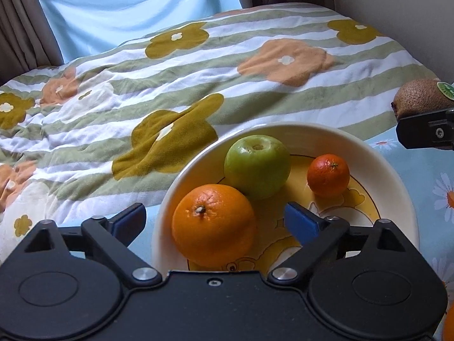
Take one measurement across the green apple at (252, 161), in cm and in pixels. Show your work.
Real span: about 5.1 cm
Edge pixels: (231, 145), (283, 185)
Apparent span = sqrt((283 - 231)^2 + (185 - 145)^2) = 66 px
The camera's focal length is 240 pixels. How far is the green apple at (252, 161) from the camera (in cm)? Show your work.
Distance = focal length * real span / apparent span = 240 * 5.1 / 66 = 18.5 cm
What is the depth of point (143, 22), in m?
1.191
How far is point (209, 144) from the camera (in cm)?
50.4
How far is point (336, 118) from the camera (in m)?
0.476
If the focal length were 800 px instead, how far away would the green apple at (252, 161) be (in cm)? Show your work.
Distance = focal length * real span / apparent span = 800 * 5.1 / 66 = 61.8 cm
